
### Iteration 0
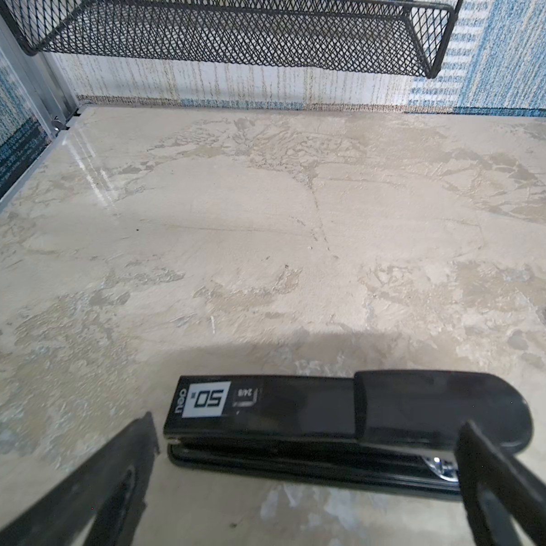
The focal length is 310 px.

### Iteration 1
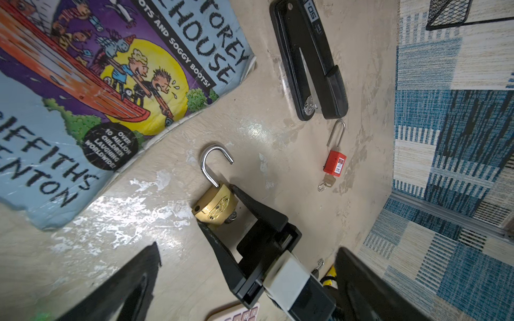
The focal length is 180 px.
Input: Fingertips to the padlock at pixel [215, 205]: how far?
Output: 122 millimeters, roughly.
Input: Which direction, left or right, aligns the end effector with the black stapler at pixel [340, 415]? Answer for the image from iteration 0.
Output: Hmm, right.
